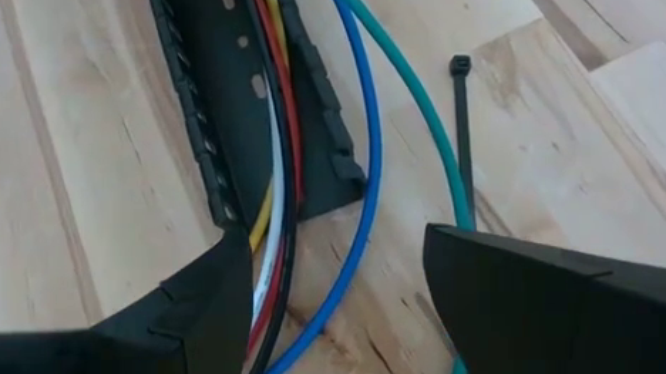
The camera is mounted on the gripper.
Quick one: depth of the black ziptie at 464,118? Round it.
19 cm
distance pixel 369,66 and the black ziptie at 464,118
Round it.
5 cm
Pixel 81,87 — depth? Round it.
21 cm
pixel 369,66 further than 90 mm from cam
Yes
